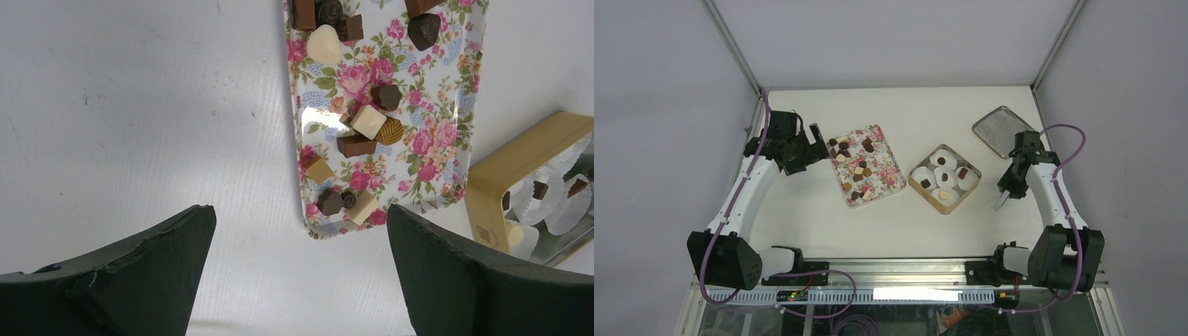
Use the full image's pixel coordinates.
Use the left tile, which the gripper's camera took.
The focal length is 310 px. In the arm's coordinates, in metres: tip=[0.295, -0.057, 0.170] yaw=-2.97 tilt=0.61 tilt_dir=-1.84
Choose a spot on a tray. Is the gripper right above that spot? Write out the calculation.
Tray: at (449, 105)
Spot straight below the gripper: (253, 138)
Offset right in the picture ≈ 0.222 m
Offset up in the picture ≈ 0.024 m
Picture right, in the arm's axes = (cos(yaw), sin(yaw)) = (cos(-2.97), sin(-2.97)) = (-0.985, -0.171)
Picture up, in the arm's axes = (-sin(yaw), cos(yaw)) = (0.171, -0.985)
Move = offset right × picture right + offset up × picture up = 0.222 × (-0.985, -0.171) + 0.024 × (0.171, -0.985) = (-0.215, -0.062) m
Goal = tip + move = (0.295, -0.057) + (-0.215, -0.062) = (0.080, -0.119) m
Distance to move = √((-0.215)² + (-0.062)²) = 0.224 m
Lined up (within 0.02 m)? 0.224 ≥ 0.02, so no
